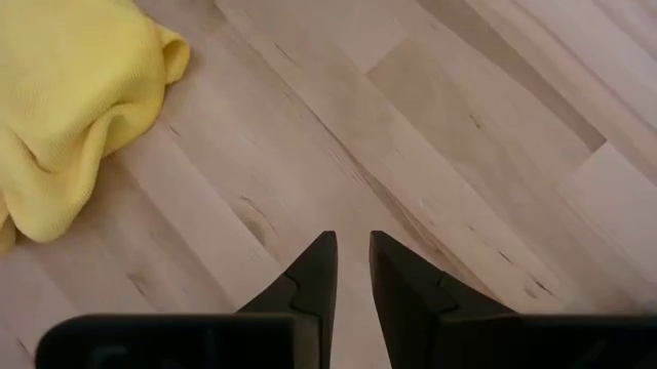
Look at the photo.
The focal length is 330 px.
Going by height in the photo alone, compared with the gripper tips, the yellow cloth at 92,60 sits higher.
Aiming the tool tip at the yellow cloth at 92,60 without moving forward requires 17 cm to the left and 6 cm up.
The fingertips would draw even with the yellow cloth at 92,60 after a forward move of 14 cm.
